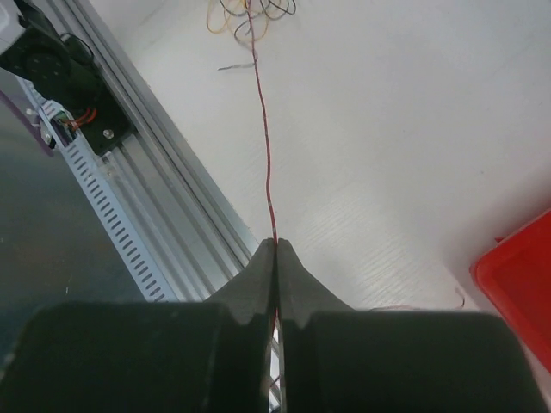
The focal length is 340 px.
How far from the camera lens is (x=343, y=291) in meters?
0.393

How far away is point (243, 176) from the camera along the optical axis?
1.435ft

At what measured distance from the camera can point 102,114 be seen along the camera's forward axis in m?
0.482

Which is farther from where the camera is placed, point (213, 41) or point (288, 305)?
point (213, 41)

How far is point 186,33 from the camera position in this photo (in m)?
0.485

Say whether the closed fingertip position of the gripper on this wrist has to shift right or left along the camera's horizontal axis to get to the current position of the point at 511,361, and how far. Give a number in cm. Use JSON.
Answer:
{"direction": "right", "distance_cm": 2.3}

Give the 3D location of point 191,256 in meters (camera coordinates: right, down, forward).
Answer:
(-0.111, 0.060, 0.438)

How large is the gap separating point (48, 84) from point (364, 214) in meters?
0.416

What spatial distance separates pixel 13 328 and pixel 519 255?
2.166 ft

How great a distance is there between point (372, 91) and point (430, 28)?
4.17 inches

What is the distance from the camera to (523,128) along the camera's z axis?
37.6cm

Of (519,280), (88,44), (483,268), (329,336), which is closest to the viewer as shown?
(329,336)

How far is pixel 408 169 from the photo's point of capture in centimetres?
39.6

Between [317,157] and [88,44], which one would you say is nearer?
[317,157]

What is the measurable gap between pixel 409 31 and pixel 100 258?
0.507 m

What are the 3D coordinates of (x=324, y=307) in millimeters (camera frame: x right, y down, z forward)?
(11, 22, 76)

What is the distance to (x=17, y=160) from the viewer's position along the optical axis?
20.39 inches

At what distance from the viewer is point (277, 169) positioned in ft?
1.408

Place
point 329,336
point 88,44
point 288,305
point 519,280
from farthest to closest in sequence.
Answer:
point 88,44 > point 519,280 > point 288,305 > point 329,336

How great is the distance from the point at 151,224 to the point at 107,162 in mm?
120

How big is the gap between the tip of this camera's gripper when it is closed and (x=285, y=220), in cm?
26.9

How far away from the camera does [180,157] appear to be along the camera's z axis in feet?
1.511

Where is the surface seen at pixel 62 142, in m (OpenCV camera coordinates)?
(-0.325, -0.104, 0.505)

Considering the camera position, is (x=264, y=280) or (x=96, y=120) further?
(x=96, y=120)

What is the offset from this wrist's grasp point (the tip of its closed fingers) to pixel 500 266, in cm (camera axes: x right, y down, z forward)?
(20.2, 3.2, 14.8)

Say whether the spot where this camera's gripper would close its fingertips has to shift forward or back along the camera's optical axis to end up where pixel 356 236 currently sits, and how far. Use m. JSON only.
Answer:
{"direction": "forward", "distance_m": 0.249}

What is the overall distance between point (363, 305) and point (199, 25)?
443 millimetres
